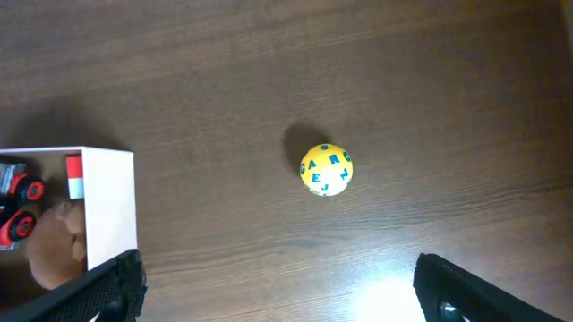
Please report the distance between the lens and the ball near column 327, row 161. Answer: 34.3 cm.
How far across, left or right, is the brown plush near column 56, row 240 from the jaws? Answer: Left by 25.7 cm.
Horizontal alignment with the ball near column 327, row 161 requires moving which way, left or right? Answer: Right.
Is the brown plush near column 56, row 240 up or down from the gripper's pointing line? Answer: Down.
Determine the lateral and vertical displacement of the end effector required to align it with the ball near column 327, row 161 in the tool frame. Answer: Right by 4.9 cm, down by 7.3 cm.
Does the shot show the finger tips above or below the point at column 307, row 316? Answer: Above.
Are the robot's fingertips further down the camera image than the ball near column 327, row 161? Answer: Yes.
